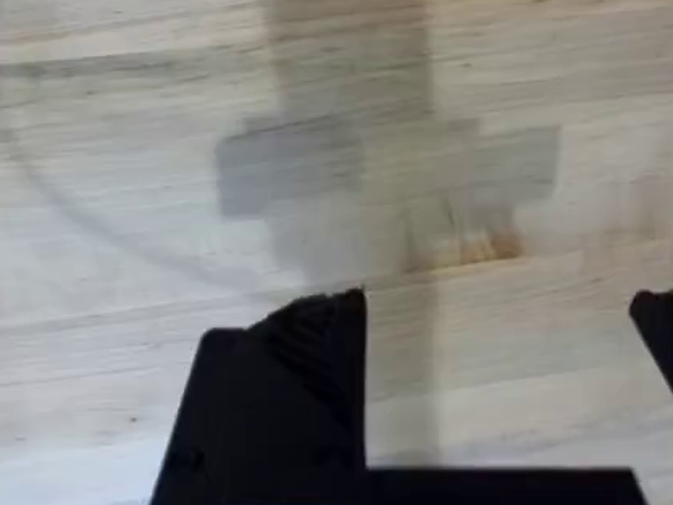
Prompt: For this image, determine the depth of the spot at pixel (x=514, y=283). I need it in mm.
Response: 366

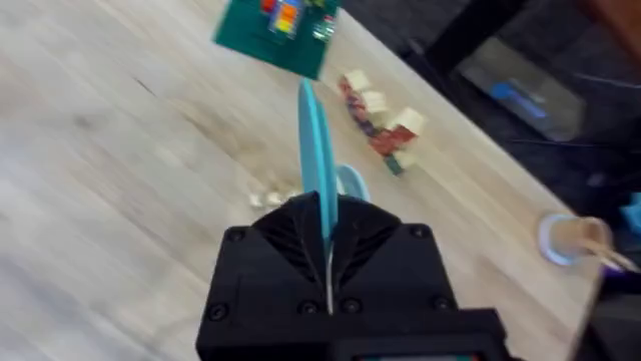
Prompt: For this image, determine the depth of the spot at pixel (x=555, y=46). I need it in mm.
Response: 2038

